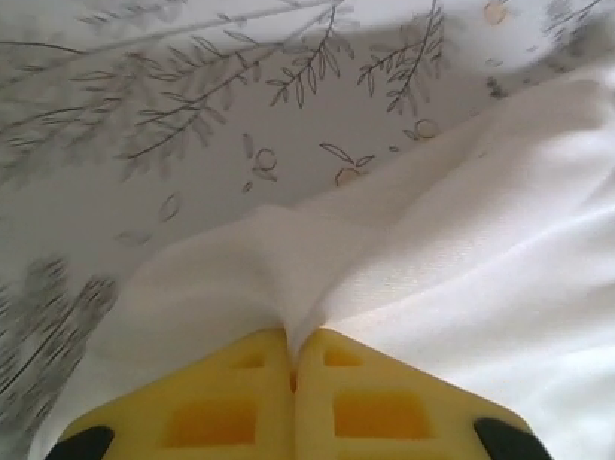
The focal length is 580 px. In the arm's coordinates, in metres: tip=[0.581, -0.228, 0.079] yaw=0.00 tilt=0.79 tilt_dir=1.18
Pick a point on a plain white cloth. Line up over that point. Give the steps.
Plain white cloth: pixel (550, 256)
Spot straight below the gripper: (205, 337)
Error right in the picture ≈ 0.094 m
Error up in the picture ≈ 0.020 m
Picture right, in the arm's axes = (cos(yaw), sin(yaw)) = (cos(0.00), sin(0.00)) = (1.000, 0.000)
Picture up, in the arm's axes = (-sin(yaw), cos(yaw)) = (0.000, 1.000)
Move = error right × picture right + error up × picture up = 0.094 × (1.000, 0.000) + 0.020 × (0.000, 1.000) = (0.094, 0.020) m
Goal = tip + move = (0.581, -0.228) + (0.094, 0.020) = (0.675, -0.208) m
Length of the move = √(0.094² + 0.020²) = 0.096 m
Lined up already (within 0.02 m)? 0.096 ≥ 0.02, so no
